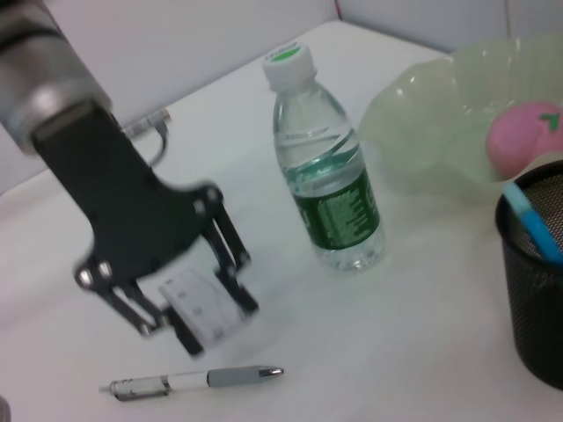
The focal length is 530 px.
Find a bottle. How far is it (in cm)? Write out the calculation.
Pixel: (328, 189)
Edges: (282, 171), (359, 144)
Span in pixels = sqrt((359 - 282)**2 + (171 - 144)**2) = 82 px
Physical span ~ 5.8 cm
Depth = focal length * physical span / span in pixels = 530 * 5.8 / 82 = 37.5 cm
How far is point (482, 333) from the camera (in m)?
0.345
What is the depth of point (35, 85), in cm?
27.8
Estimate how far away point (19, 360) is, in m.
0.480
